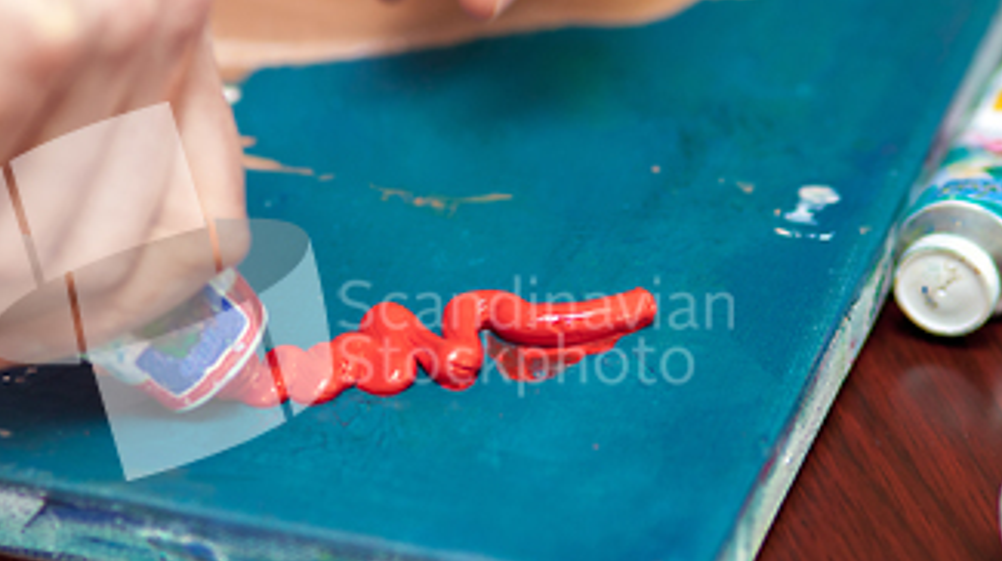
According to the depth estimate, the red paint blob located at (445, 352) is 44 cm from the camera.
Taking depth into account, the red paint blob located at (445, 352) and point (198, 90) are 9 cm apart.
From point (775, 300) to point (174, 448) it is 13 cm.
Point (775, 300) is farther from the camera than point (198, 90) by 7 cm.
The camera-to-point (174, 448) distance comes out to 42 cm.
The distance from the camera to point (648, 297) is 46 cm.
